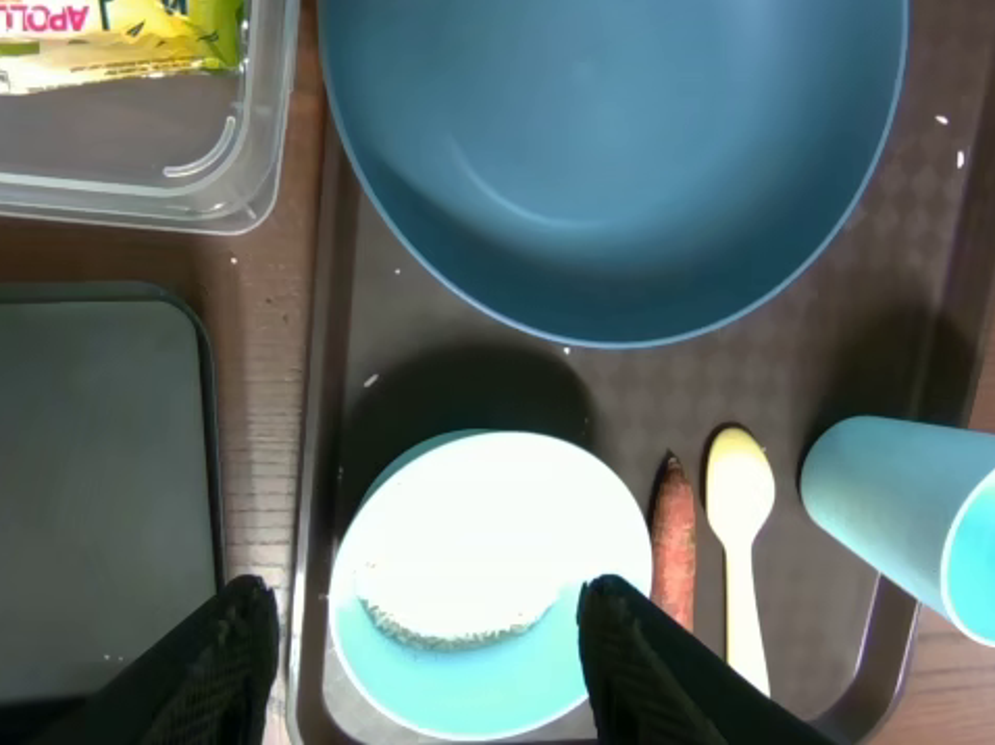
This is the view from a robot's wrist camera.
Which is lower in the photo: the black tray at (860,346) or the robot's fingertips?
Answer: the robot's fingertips
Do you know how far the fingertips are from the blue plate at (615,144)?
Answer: 22.5 cm
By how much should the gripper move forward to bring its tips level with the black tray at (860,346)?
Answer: 21.1 cm
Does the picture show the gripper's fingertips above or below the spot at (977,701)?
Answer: above
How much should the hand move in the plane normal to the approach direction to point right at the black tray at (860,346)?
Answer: 20.0 cm to the right and 5.3 cm down
